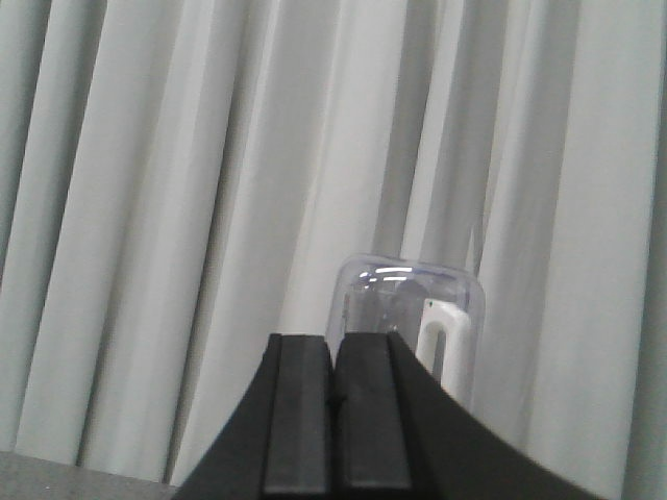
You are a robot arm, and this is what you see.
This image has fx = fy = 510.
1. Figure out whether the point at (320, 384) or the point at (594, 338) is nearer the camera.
The point at (320, 384)
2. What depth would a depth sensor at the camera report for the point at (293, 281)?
0.781 metres
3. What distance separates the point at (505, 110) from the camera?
0.785 metres
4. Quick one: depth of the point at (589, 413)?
0.741 metres
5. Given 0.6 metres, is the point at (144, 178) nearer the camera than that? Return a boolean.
False
